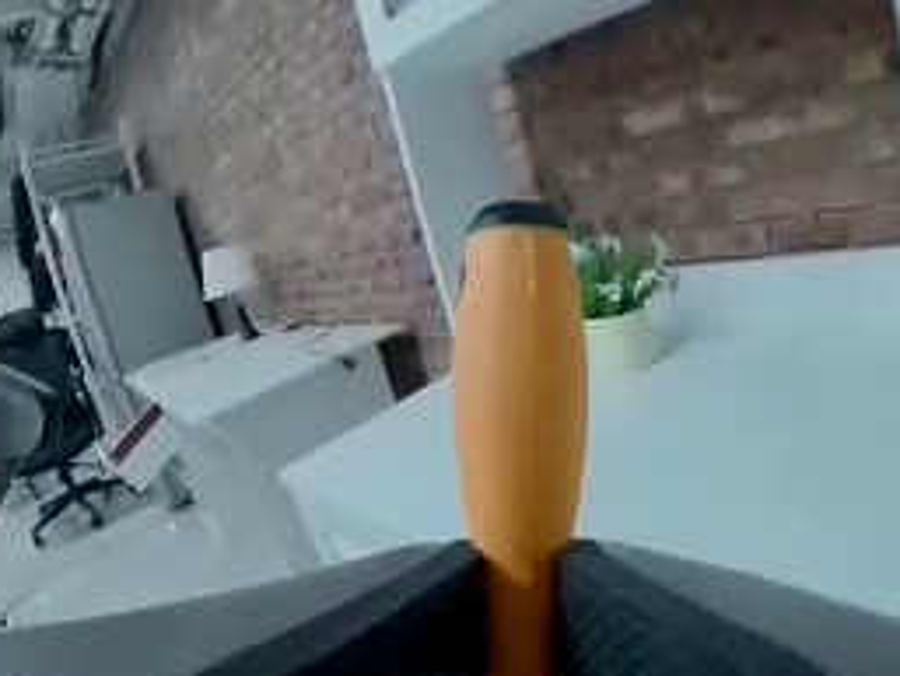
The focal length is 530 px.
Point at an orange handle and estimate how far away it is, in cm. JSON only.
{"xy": [520, 338], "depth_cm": 10.2}
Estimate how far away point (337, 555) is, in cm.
61.9
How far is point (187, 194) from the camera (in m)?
2.234
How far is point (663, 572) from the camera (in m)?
0.091
